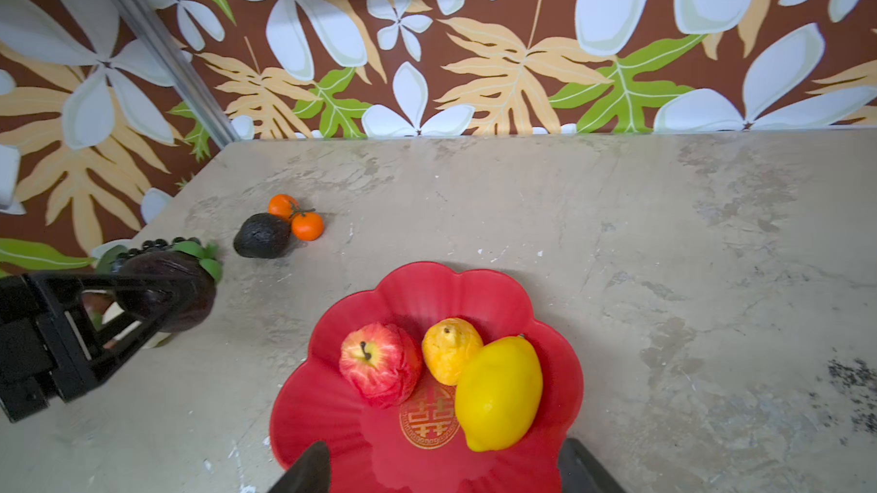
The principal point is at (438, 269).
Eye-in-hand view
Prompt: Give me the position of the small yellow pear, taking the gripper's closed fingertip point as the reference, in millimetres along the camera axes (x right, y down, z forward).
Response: (9, 10, 187)

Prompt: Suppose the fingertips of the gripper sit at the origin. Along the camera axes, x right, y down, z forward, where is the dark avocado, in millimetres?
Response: (-238, -99, 340)

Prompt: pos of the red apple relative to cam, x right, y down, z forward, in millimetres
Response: (-51, 70, 270)

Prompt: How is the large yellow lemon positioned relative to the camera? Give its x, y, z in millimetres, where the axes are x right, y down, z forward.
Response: (42, 81, 239)

